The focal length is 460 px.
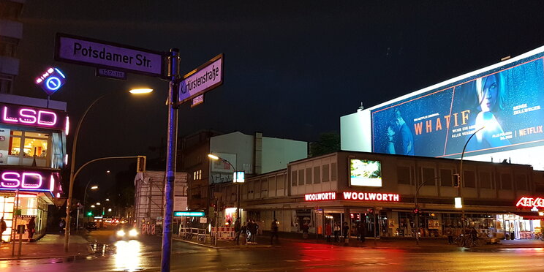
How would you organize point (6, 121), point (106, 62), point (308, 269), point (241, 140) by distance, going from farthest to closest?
point (241, 140) → point (6, 121) → point (308, 269) → point (106, 62)

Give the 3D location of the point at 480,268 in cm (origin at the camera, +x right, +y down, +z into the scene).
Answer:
(784, 498, 1727)

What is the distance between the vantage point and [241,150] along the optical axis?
72.2m

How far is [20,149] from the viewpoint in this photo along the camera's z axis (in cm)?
3251

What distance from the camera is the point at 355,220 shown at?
4215 centimetres

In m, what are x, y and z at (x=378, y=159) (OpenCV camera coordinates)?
(9.84, 2.13, 42.39)

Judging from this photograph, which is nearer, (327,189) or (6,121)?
(6,121)

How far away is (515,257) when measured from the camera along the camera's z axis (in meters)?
23.6

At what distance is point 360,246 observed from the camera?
34.2 metres

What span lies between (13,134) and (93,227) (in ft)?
120

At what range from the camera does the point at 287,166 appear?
49510 mm

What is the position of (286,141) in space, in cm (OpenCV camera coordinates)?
(251, 92, 7668)

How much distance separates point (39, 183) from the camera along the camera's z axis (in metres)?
31.7

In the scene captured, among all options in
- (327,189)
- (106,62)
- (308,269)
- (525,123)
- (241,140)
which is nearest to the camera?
(106,62)

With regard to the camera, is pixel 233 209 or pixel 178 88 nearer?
pixel 178 88

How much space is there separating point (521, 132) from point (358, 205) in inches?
1057

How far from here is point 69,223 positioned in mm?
25676

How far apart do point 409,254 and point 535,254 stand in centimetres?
785

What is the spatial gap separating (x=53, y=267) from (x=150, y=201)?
37072 mm

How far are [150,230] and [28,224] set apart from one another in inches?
726

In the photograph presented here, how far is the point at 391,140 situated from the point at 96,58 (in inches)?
2864

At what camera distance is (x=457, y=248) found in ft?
107

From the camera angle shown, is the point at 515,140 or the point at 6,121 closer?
the point at 6,121
